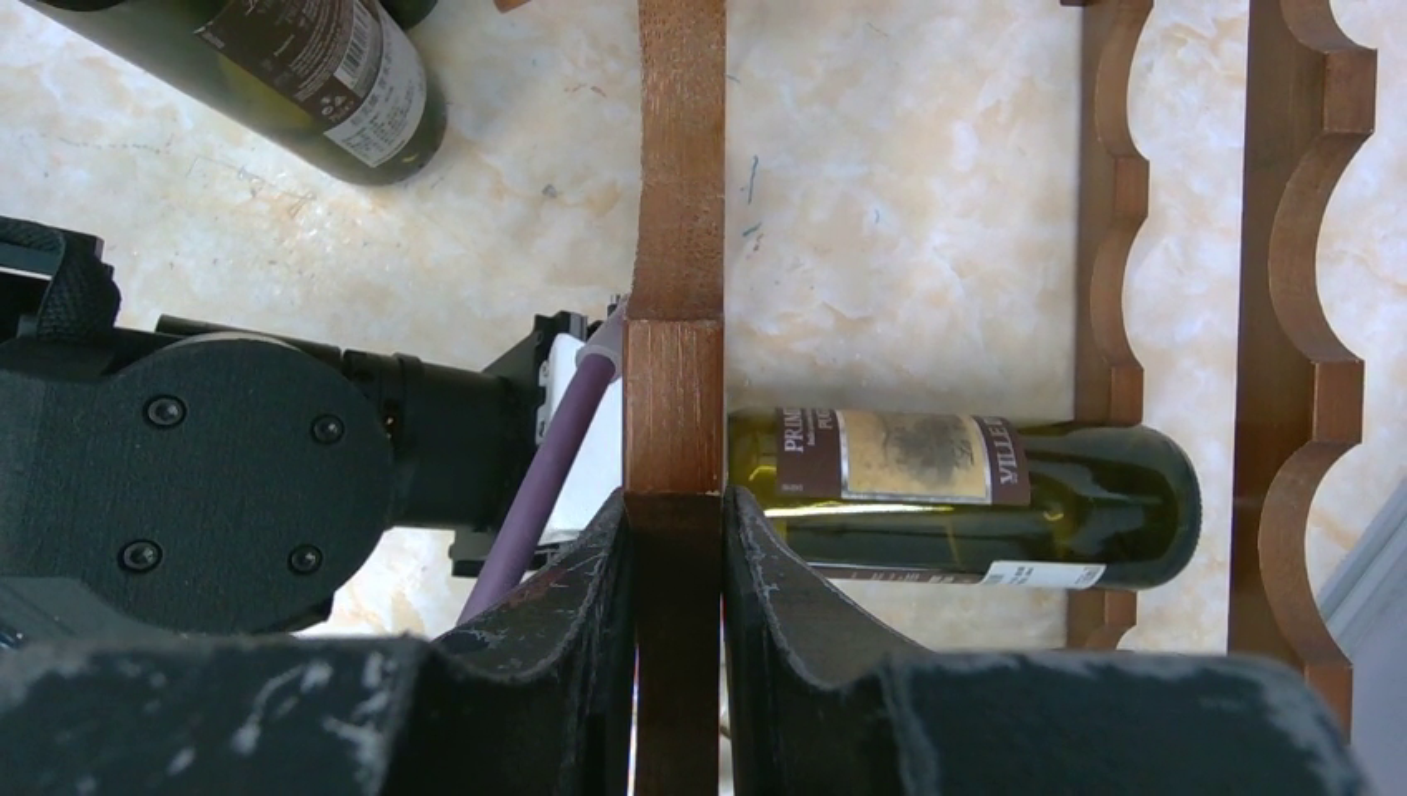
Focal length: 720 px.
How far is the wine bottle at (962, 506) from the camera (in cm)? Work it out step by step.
Physical size ≈ 6.6 cm
Edges: (959, 581), (966, 417)
Size in pixels = √((966 - 959)² + (581 - 417)²) = 164 px
Depth = focal length × physical size / size in pixels = 720 × 6.6 / 164 = 29.0 cm
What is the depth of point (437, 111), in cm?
34.5
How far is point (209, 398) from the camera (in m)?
0.134
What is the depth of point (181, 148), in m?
0.358
